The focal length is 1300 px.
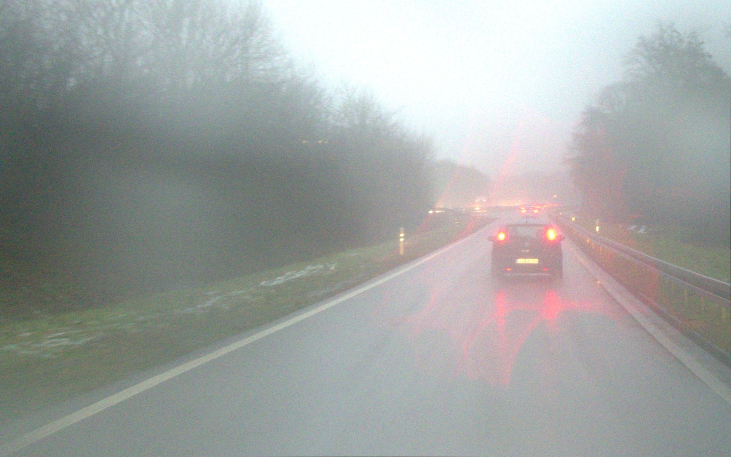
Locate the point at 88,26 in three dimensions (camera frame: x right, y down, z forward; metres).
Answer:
(-6.01, -4.30, 28.54)

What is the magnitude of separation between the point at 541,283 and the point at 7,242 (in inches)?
461

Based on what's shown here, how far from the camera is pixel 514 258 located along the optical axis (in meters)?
29.5

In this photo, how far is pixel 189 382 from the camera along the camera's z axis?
40.8 feet

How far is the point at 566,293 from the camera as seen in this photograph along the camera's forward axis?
29405 mm

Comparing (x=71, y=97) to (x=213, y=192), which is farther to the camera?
(x=213, y=192)

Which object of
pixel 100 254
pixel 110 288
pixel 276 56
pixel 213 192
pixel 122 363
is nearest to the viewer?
pixel 122 363

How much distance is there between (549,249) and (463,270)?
2.00 meters

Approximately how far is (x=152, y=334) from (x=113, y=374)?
4979 mm

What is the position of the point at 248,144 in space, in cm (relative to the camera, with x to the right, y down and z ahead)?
(-392, -271, 4475)

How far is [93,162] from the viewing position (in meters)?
31.2

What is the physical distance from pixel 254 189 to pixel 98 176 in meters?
14.1

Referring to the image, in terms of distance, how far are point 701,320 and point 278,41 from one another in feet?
97.3

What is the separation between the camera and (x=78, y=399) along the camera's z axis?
11455mm

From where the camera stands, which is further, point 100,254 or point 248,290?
point 100,254

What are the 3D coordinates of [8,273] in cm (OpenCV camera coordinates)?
(-720, 100, 2648)

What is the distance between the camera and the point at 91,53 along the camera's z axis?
29.9 meters

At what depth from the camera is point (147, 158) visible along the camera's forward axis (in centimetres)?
3258

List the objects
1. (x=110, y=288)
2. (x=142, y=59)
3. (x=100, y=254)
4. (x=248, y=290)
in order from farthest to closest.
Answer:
(x=142, y=59) → (x=100, y=254) → (x=110, y=288) → (x=248, y=290)

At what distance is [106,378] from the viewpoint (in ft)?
41.4

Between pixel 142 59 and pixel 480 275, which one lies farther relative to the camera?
pixel 142 59

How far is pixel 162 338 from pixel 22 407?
619 centimetres

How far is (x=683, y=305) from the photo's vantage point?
69.0ft
